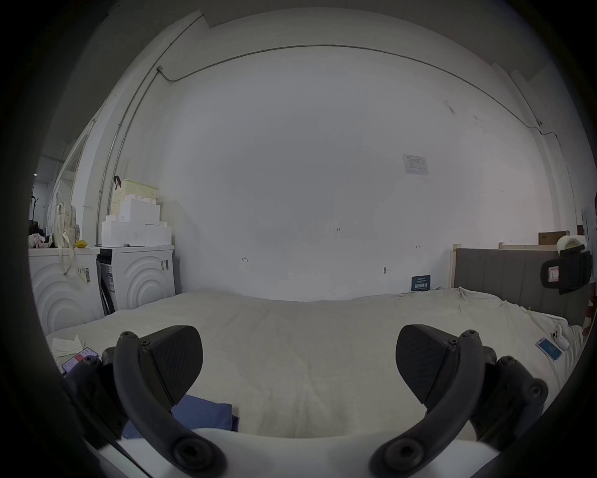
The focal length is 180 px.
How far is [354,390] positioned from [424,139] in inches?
67.60

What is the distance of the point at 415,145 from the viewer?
1.10 metres

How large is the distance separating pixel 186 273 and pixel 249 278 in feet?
1.95

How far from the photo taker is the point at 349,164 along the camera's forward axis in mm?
1156

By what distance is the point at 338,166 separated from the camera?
1163 millimetres

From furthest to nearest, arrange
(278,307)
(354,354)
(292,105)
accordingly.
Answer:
(292,105) → (278,307) → (354,354)

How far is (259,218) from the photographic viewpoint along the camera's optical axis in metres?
1.21

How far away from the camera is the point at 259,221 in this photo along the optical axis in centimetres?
120.8

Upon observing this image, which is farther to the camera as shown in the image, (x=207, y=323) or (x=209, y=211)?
(x=209, y=211)

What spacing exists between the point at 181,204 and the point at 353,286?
4.960ft

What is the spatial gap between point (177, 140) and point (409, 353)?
2.07 meters

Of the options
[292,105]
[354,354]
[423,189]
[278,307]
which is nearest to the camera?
[354,354]

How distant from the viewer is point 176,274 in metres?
1.27

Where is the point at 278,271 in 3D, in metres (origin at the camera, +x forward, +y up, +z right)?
(1.185, -0.217, -0.144)

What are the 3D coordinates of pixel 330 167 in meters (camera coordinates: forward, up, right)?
(1.169, 0.510, 0.218)

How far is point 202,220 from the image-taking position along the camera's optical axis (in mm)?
1255

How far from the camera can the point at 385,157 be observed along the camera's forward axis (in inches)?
44.51

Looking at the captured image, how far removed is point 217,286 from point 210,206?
0.62m

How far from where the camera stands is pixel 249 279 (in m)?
1.20

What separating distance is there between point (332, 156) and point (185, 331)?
4.287 feet

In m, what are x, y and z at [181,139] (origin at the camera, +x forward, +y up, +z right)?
(1.303, 0.992, -1.159)

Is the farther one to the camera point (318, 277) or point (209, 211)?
point (209, 211)

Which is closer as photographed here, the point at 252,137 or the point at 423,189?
the point at 423,189
